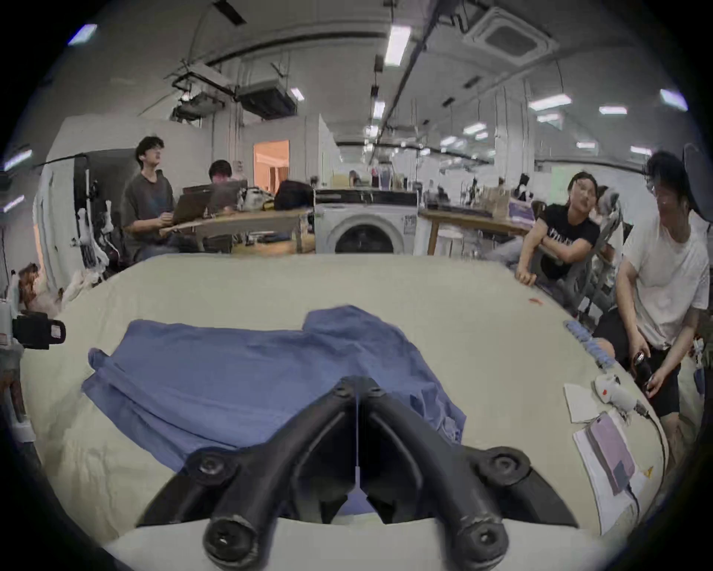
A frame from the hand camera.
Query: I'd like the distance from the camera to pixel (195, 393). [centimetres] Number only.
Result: 22.8
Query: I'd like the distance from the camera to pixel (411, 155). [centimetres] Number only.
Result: 687.3
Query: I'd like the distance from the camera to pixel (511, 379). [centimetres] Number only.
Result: 27.5
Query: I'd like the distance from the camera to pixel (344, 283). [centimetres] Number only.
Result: 62.8
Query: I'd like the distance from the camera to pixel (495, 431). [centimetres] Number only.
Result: 19.8
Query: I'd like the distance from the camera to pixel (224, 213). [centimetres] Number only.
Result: 110.3
